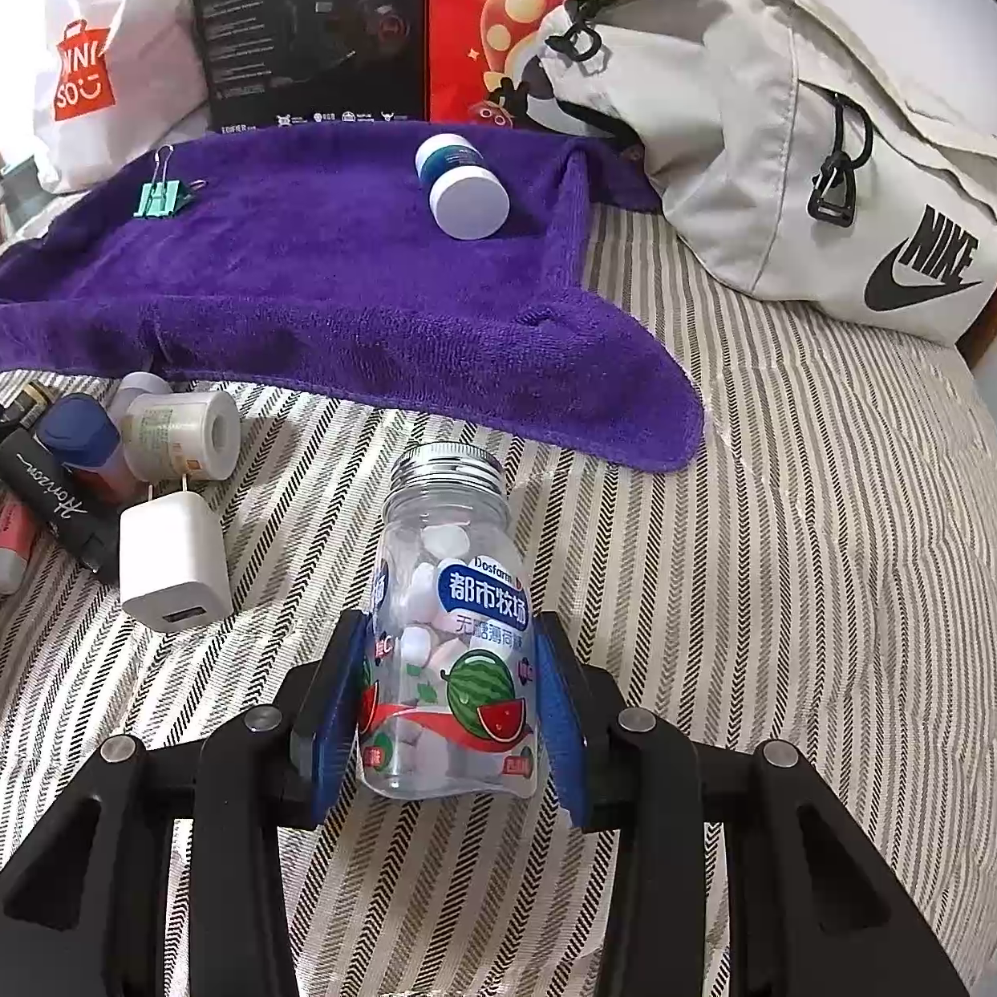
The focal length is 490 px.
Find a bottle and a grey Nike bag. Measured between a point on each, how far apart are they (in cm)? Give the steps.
Bottle: at (446, 673), depth ≈ 9.0 cm
Grey Nike bag: at (816, 180), depth ≈ 13.9 cm
Offset across the image ≈ 24.1 cm
Depth offset = 13.9 − 9.0 = 4.9 cm
Distance = √(offset across the image² + depth offset²) = √(24.1² + 4.9²) = 24.6 cm
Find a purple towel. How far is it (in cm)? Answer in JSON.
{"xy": [308, 267], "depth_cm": 20.3}
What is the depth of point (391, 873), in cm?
9.2
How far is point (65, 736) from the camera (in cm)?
10.1
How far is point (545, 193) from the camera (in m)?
0.231
